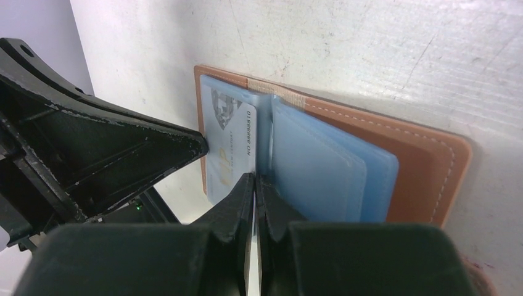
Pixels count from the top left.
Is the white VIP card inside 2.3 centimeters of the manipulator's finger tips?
No.
